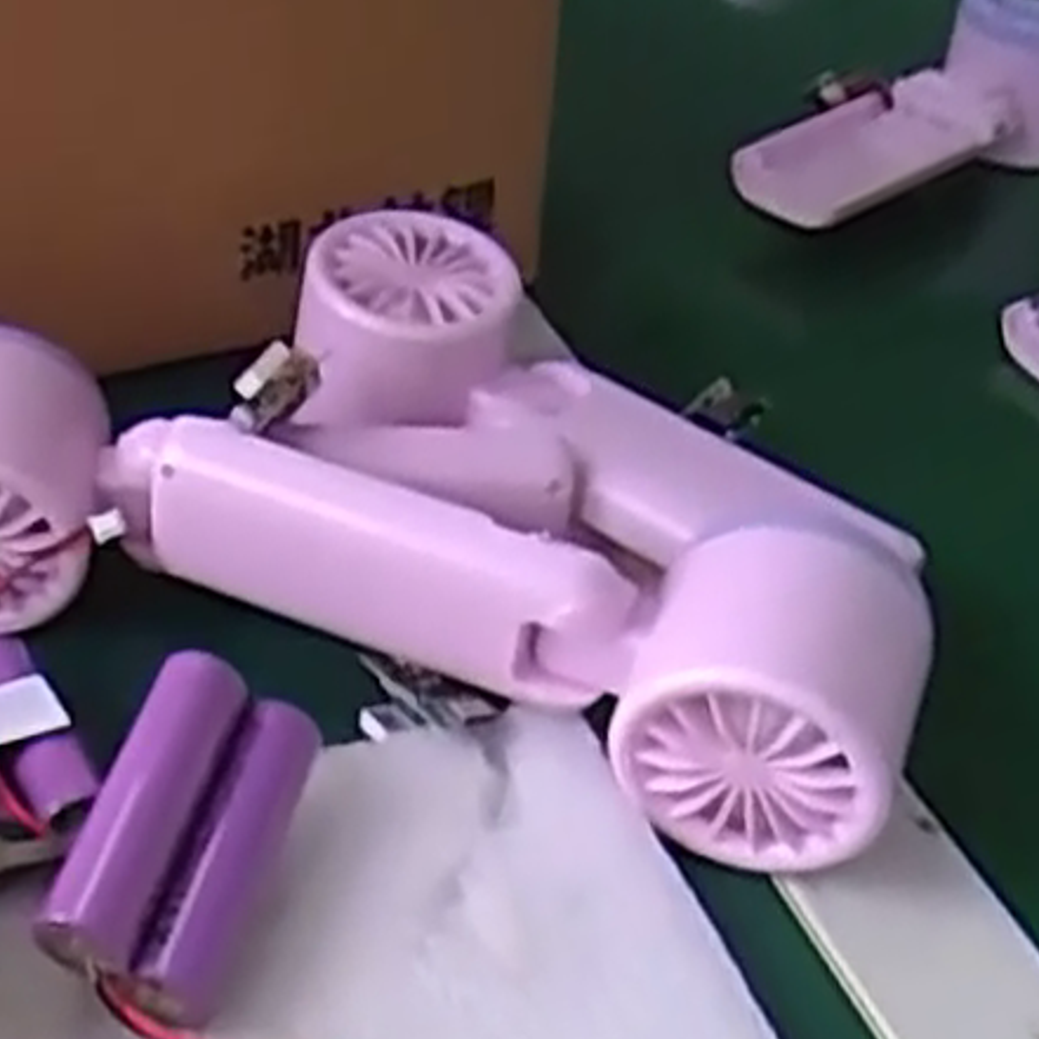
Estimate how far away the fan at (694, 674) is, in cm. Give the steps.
Opposite edges: (102, 495), (915, 726)
Actual span ≈ 18.5 cm
Span in pixels = sqrt((915 - 102)^2 + (726 - 495)^2) = 845 px
Focal length ≈ 1690 px
Distance = focal length * actual span / span in pixels = 1690 * 18.5 / 845 = 37.0 cm
